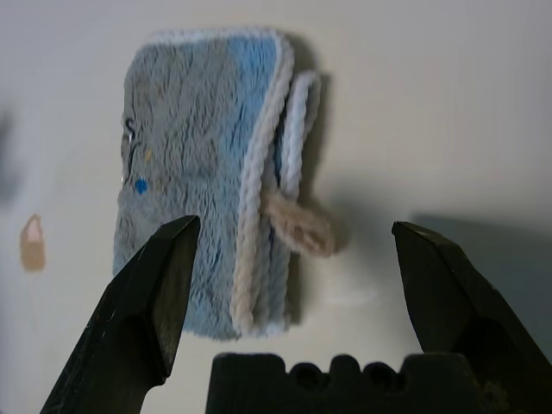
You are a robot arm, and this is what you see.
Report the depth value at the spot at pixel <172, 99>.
I'd estimate 0.191 metres.
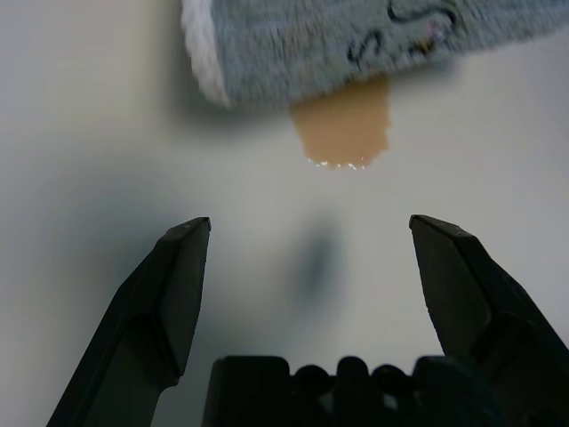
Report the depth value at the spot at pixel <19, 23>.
I'd estimate 0.169 metres.
